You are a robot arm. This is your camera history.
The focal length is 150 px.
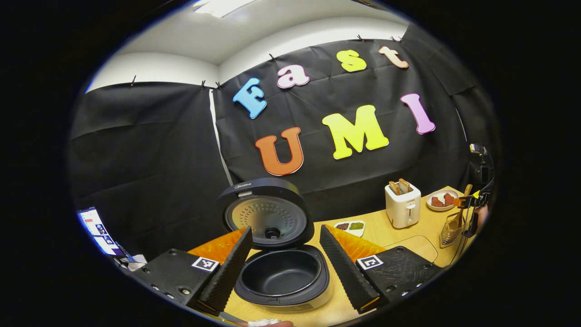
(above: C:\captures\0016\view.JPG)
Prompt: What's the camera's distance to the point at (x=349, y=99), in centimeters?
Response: 69.1

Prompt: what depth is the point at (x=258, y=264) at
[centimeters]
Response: 28.5

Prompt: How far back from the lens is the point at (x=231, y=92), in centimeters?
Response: 95.8

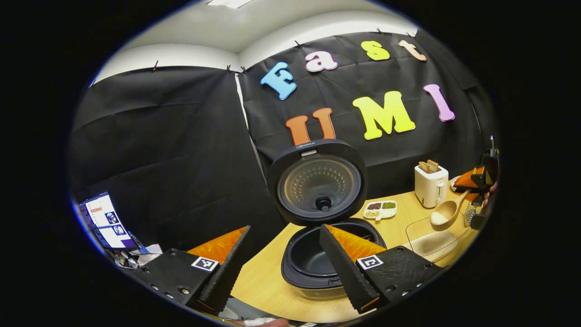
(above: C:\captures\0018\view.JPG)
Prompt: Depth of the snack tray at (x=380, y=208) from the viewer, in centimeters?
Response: 50.8

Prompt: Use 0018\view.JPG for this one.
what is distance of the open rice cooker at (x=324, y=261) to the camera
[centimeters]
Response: 28.1

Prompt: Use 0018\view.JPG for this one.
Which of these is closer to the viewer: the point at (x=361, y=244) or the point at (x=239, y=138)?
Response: point at (x=361, y=244)

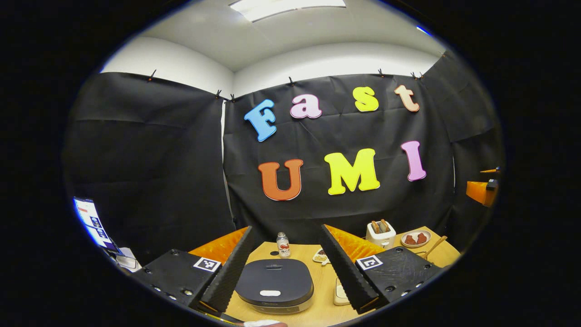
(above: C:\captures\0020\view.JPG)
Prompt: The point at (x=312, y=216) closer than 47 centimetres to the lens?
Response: Nope

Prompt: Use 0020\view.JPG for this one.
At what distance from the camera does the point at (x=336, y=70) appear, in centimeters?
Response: 111.3

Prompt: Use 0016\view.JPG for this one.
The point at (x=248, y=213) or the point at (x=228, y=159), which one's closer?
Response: point at (x=248, y=213)

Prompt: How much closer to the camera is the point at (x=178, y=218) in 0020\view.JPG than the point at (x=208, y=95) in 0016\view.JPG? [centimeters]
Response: 28.2

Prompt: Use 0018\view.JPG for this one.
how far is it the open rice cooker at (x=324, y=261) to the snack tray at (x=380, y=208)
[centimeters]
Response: 38.5

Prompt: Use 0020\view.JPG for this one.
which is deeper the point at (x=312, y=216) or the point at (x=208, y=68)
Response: point at (x=208, y=68)

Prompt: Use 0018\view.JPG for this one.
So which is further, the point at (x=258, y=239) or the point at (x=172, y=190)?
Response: point at (x=258, y=239)

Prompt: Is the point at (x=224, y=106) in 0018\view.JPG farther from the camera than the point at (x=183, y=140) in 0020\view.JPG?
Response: Yep

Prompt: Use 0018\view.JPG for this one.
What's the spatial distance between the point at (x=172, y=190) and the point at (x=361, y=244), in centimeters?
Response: 85.4

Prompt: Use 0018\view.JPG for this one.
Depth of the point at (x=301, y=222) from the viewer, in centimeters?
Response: 35.7

